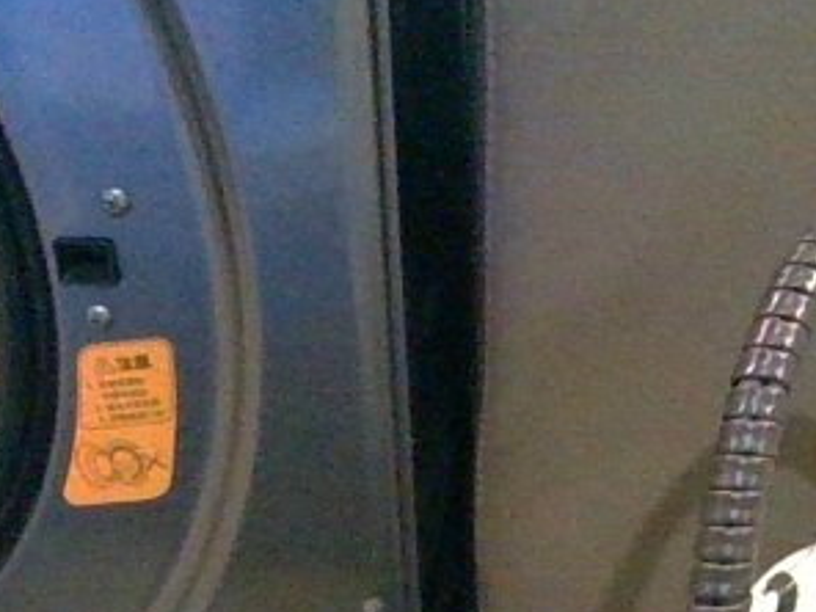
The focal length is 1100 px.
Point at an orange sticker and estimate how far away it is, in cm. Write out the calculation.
Location: (125, 442)
Opposite edges: (78, 423), (175, 423)
Span in pixels = 175 − 78 = 97 px
Actual span ≈ 3.2 cm
Distance from the camera = focal length × actual span ÷ span in pixels = 1100 × 3.2 ÷ 97 = 36.3 cm
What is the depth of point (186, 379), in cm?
33.5
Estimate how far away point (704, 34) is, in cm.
29.2
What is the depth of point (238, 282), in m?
0.316
